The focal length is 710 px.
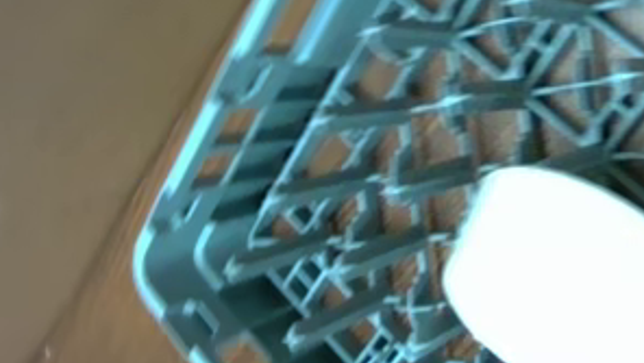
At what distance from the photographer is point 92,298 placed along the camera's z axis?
652 mm

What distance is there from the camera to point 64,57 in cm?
43.7

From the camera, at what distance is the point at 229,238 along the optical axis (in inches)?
18.24

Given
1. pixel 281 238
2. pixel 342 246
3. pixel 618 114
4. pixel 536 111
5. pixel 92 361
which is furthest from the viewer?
pixel 92 361

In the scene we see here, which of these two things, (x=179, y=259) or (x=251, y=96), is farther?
(x=179, y=259)

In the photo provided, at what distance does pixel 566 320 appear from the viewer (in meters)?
0.276

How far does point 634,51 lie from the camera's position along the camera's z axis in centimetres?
32.7

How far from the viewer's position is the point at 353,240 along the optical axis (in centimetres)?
42.6

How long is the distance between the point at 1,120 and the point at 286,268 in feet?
0.636

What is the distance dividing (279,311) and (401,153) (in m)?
0.129

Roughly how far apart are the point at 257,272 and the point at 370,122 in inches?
4.78

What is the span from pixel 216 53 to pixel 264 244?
0.498 ft

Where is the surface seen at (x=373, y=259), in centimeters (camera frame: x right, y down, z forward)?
(2.8, 4.1, 37.9)

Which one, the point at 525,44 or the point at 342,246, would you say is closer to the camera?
the point at 525,44

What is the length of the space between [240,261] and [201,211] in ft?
0.131

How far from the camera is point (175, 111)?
1.808ft

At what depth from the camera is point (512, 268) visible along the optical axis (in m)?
0.286

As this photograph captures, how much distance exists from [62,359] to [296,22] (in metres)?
0.459

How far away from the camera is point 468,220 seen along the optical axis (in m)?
0.299

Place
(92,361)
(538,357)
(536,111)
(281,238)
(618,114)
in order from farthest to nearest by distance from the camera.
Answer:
(92,361)
(281,238)
(536,111)
(618,114)
(538,357)

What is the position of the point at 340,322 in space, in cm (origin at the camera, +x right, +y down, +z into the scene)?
(1.2, 7.9, 40.0)

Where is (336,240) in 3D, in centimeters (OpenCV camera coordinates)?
(1.0, 3.7, 45.2)

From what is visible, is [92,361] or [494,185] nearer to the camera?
[494,185]
